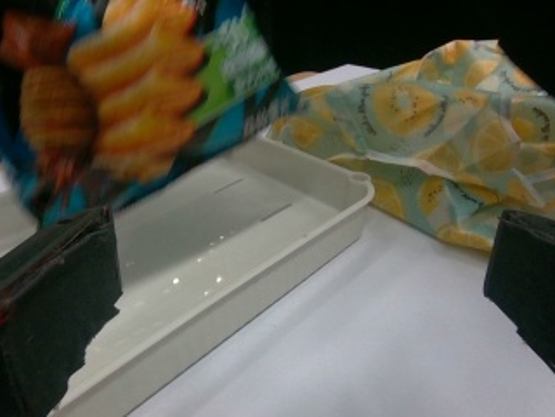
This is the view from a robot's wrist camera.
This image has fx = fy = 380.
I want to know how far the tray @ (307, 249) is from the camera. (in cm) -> 23.9
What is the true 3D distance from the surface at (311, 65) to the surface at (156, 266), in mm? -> 1274
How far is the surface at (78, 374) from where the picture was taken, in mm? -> 197
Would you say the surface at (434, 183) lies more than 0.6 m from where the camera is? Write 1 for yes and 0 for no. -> 0
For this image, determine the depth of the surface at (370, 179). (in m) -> 0.287
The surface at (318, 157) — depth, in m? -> 0.331
